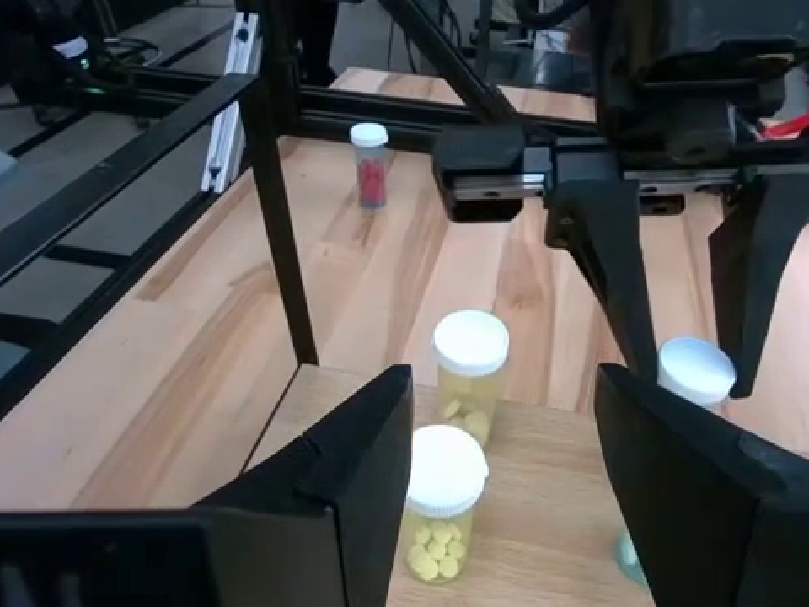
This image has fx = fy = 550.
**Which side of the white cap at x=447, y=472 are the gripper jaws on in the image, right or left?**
right

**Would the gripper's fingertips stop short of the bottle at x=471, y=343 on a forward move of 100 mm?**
No

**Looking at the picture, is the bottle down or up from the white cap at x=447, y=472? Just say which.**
up

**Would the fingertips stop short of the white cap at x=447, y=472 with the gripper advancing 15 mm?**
Yes

